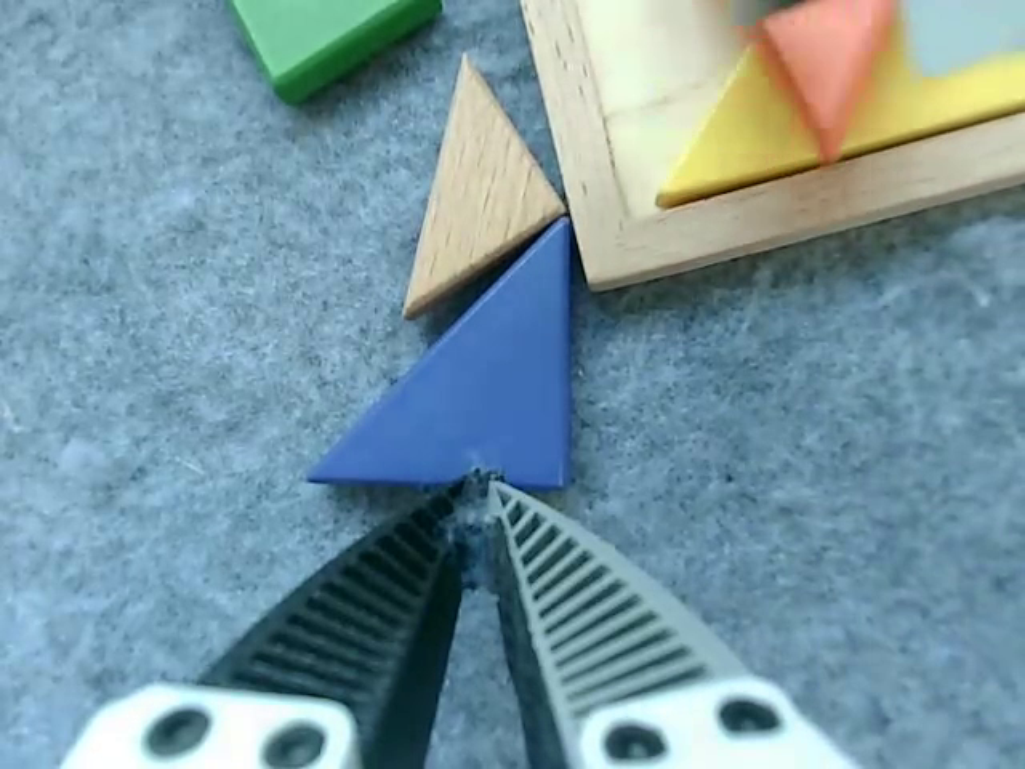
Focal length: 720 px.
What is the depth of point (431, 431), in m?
0.123
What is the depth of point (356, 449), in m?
0.124
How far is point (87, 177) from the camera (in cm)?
14.6
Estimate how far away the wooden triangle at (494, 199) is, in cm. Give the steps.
Physical span ≈ 2.3 cm
Endpoints: (431, 185), (560, 215)
Apparent span = √((560 − 431)² + (215 − 185)²) = 132 px
Distance from the camera = focal length × physical span ÷ apparent span = 720 × 2.3 ÷ 132 = 12.5 cm
